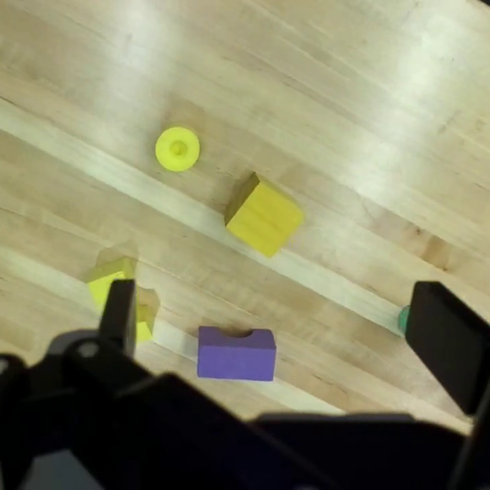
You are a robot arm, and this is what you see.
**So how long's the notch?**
Roughly 7.6cm.

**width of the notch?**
Roughly 4.3cm.

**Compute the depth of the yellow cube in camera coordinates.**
Roughly 42.9cm.

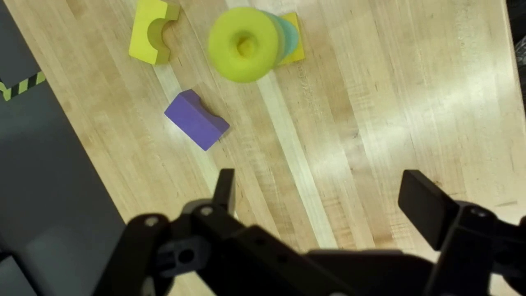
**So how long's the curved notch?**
Roughly 7.6cm.

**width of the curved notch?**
Roughly 4.2cm.

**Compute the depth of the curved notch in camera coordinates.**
Roughly 39.1cm.

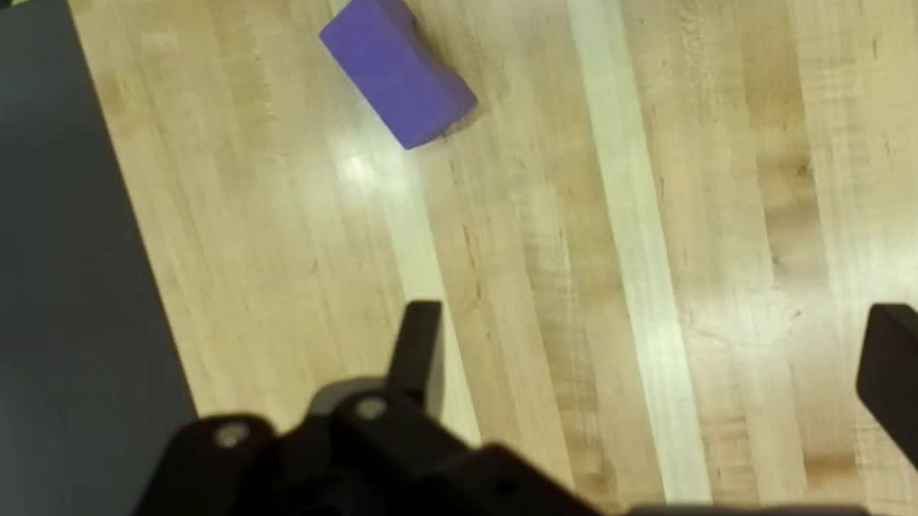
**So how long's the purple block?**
Roughly 8.0cm.

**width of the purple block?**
Roughly 4.2cm.

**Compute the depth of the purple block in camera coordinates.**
Roughly 38.6cm.

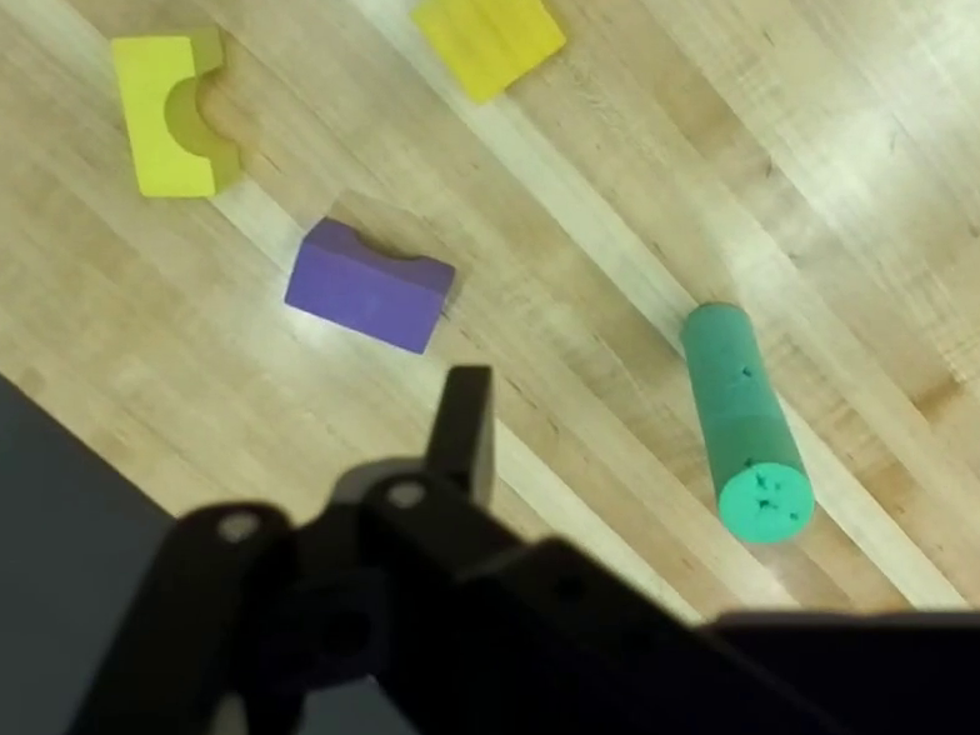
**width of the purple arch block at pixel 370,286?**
Roughly 4.5cm.

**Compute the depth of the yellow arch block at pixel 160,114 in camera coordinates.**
Roughly 43.0cm.

